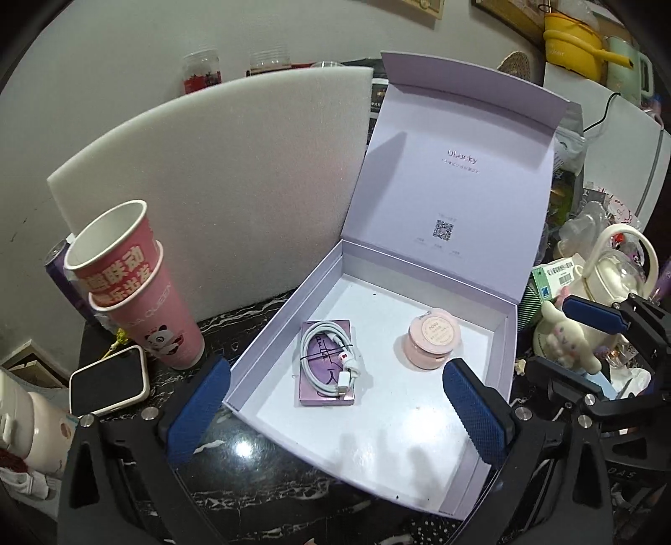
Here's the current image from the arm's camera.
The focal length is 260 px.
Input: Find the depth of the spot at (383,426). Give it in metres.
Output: 0.210 m
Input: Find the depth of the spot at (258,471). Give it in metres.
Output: 0.181 m
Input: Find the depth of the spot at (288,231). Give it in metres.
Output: 0.272 m
